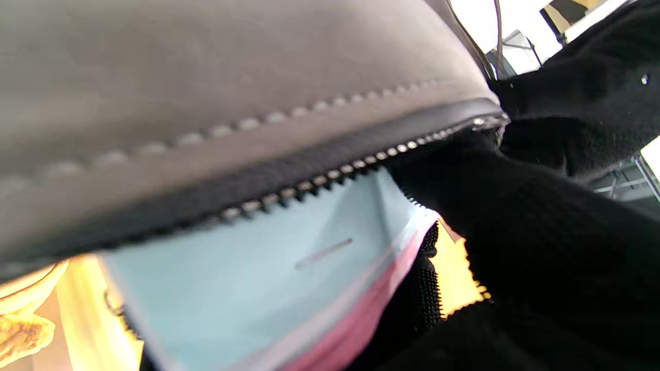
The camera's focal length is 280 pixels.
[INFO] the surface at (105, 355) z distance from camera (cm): 34.8
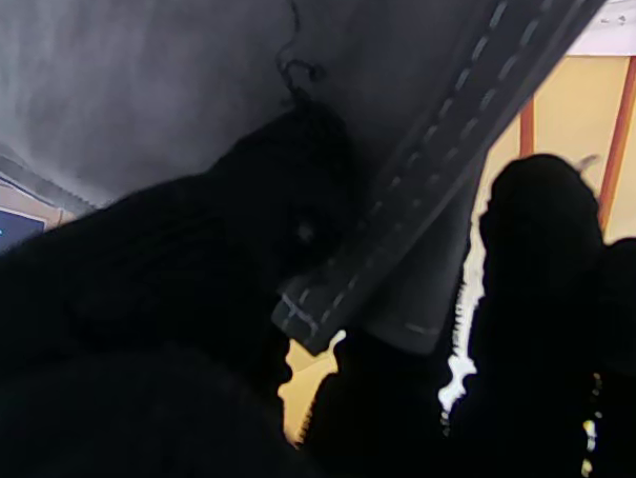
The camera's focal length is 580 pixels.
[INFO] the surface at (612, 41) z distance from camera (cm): 45.1
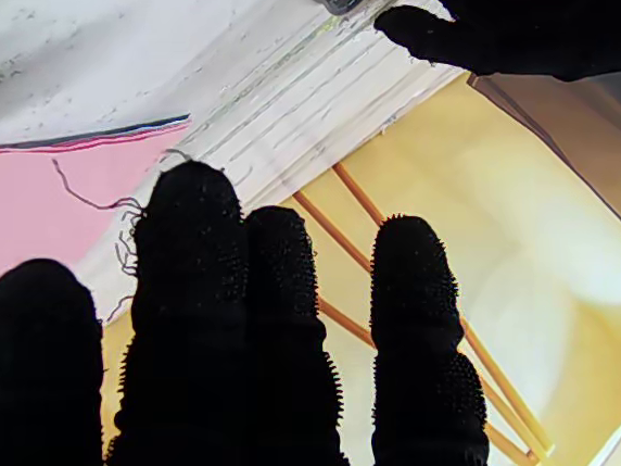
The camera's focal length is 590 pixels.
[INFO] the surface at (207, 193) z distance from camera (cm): 9.5
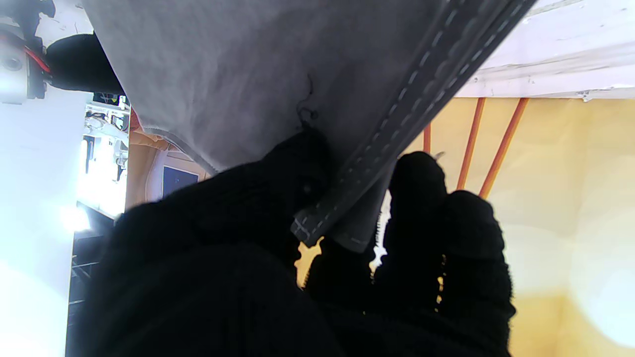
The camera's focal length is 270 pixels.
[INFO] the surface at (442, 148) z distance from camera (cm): 48.9
